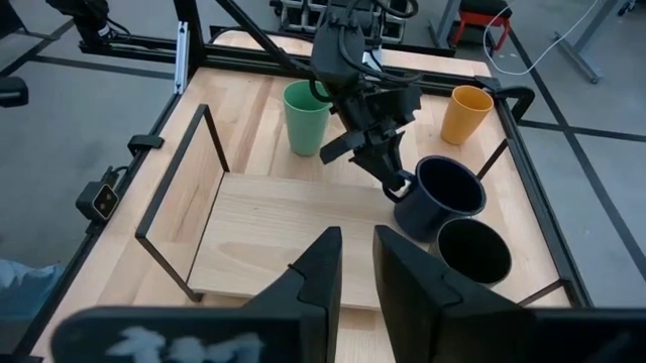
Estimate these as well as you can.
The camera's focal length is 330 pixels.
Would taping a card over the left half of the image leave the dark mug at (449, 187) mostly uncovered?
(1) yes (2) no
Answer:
1
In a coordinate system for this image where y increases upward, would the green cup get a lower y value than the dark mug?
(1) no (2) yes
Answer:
1
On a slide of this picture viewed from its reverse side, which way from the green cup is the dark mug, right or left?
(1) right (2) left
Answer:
2
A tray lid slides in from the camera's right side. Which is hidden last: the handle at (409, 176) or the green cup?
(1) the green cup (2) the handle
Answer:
1
